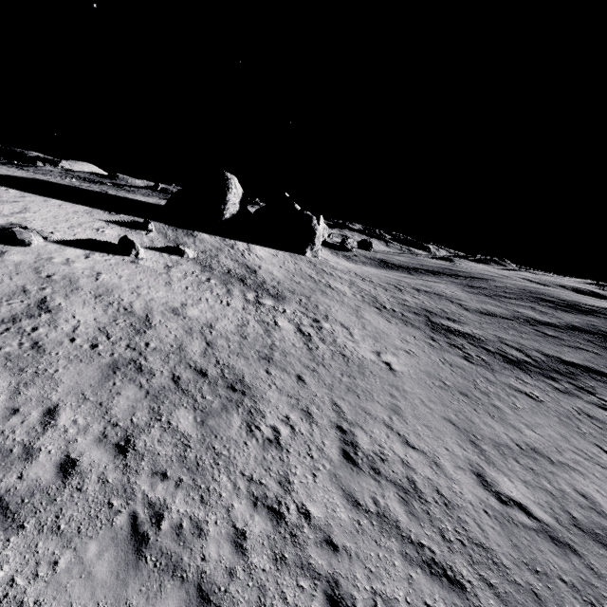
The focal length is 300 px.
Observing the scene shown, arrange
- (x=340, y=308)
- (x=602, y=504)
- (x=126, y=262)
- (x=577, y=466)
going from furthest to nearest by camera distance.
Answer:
(x=340, y=308) → (x=126, y=262) → (x=577, y=466) → (x=602, y=504)

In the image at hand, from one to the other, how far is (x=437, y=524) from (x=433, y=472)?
1.97 meters

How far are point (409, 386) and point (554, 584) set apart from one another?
27.3ft

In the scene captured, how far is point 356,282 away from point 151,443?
3066 cm

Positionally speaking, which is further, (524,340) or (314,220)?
(314,220)

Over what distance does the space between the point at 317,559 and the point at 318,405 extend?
5466 millimetres

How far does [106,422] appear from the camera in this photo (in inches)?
319

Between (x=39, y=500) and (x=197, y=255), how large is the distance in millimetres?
21703

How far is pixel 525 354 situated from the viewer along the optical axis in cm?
2388

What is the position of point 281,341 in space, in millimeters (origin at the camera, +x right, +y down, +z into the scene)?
(-1181, 2035, 16078)

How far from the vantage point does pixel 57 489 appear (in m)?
6.21

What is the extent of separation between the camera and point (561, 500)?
979cm

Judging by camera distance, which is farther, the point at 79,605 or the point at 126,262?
the point at 126,262

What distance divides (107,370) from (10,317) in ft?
14.3

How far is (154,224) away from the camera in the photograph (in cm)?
2883

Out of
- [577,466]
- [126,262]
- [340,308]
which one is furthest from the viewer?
[340,308]

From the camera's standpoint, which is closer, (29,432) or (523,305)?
(29,432)

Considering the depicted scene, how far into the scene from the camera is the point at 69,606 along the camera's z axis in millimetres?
4695

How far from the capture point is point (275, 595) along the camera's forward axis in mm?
5578

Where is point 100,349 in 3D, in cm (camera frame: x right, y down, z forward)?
(-725, 164, 1082)

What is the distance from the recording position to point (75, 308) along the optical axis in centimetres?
1266

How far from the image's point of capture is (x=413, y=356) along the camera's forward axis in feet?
62.4

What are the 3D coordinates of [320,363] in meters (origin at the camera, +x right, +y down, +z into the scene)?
(0.82, 2.97, 14.97)
